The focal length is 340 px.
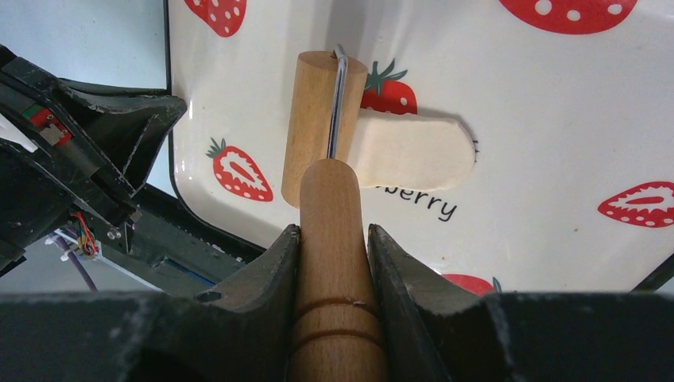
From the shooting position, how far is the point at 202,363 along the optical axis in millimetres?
48

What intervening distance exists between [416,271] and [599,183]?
17.5 centimetres

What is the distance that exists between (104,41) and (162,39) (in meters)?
0.060

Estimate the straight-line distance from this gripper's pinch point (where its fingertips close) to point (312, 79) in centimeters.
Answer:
8.6

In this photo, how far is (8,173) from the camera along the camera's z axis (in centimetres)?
15.7

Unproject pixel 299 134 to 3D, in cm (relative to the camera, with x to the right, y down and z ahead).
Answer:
(-2.4, -3.4, 20.4)

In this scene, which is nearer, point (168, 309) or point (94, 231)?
point (168, 309)

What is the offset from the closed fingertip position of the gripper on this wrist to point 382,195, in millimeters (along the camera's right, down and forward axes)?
(33, -15, 107)

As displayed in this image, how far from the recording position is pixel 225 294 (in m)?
0.075

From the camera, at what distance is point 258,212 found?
0.308 meters

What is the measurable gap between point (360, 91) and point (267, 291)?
0.143 m

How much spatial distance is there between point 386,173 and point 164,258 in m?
0.288

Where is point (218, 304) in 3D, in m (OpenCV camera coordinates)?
(-0.024, 0.022, 0.068)

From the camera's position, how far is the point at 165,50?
0.816 feet

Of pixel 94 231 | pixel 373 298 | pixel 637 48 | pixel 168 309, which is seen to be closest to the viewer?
pixel 168 309

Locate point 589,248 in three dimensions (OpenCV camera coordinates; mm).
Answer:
(165, 37, 223)

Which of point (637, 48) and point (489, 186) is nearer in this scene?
point (637, 48)

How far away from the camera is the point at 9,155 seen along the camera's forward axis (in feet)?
0.514

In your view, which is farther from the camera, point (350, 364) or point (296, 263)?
point (296, 263)

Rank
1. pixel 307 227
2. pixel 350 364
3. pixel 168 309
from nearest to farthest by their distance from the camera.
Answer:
pixel 168 309 → pixel 350 364 → pixel 307 227

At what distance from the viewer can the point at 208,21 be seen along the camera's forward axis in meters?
0.233

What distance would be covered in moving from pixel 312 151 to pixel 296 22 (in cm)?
8.4

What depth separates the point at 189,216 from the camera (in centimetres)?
34.9

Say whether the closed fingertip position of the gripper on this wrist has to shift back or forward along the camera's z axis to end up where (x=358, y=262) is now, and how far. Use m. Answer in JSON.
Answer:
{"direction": "back", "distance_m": 0.032}

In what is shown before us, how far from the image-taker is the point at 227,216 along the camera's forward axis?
0.317m

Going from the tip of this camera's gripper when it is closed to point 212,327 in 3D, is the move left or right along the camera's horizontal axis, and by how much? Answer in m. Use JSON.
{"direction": "left", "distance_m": 0.017}

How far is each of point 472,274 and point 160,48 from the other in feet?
0.972
